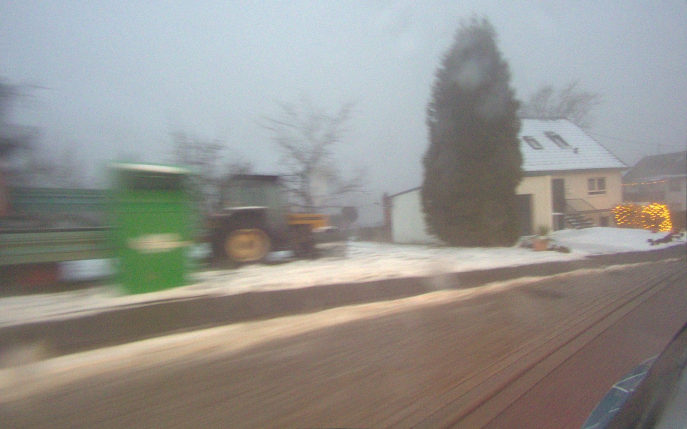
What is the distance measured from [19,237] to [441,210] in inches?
536

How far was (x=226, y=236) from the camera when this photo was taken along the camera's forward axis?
8316 mm

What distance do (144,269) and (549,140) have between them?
2725 centimetres

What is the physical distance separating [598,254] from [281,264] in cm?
994

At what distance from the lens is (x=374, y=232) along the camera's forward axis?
92.1 feet

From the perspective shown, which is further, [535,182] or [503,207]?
[535,182]

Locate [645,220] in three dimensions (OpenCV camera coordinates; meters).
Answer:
(18.26, 0.59, 21.16)

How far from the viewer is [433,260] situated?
8825 mm

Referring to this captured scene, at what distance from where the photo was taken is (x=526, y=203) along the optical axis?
18493 mm

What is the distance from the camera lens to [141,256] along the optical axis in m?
5.50

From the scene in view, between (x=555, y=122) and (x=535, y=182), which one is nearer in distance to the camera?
(x=535, y=182)

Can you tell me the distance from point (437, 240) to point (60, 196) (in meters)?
15.6

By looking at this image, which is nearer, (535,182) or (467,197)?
(467,197)

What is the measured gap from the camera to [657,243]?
14.0 metres

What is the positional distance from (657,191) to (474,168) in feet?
143

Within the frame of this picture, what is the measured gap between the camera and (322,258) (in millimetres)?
9473

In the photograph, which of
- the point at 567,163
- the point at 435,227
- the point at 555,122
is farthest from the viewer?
the point at 555,122

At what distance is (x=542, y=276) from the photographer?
25.1ft

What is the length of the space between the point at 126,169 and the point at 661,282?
34.7ft

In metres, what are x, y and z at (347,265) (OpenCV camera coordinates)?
(0.20, 1.17, 7.90)

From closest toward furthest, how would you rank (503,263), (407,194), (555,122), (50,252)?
(50,252) < (503,263) < (407,194) < (555,122)

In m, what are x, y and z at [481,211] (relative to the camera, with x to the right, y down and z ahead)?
(5.49, 0.05, 13.68)

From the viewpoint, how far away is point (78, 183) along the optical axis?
823cm
